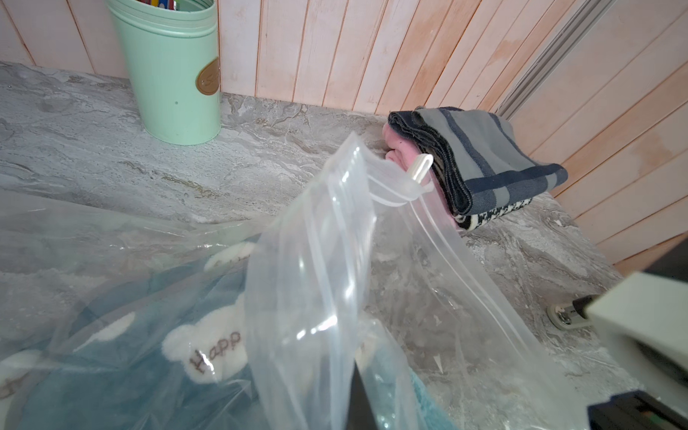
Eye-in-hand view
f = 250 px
1. Which one is more in the foreground, the surface at column 439, row 129 or the surface at column 588, row 214? Tell me briefly.
The surface at column 439, row 129, I think.
2. depth of the surface at column 427, row 295
Report lengths in meters. Tell me briefly.
Depth: 0.344 metres.
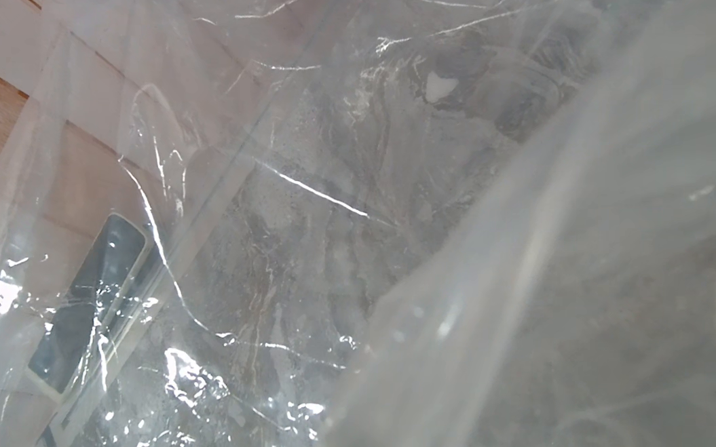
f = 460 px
3. Which one is more in the foreground, the surface at column 292, row 244 or the surface at column 305, row 378? Tell me briefly.
The surface at column 305, row 378, I think.
4. depth of the surface at column 20, row 41
Report lengths in meters. Tell me briefly.
Depth: 0.290 metres.
